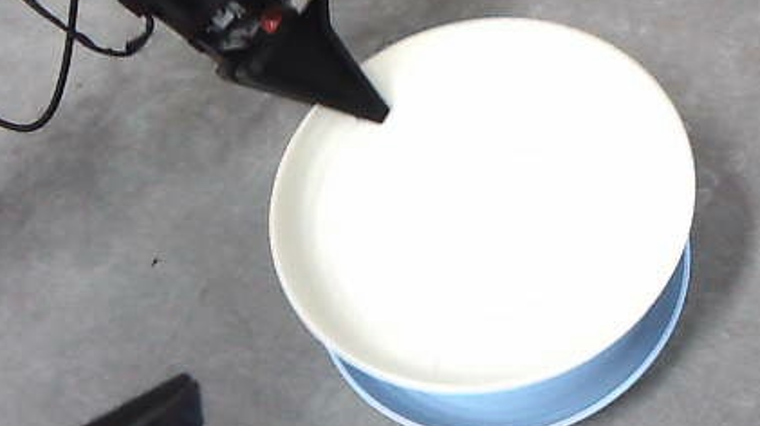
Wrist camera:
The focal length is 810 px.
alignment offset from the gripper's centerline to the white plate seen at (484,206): left: 0.007 metres and down: 0.072 metres
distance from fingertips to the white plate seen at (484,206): 0.272 metres
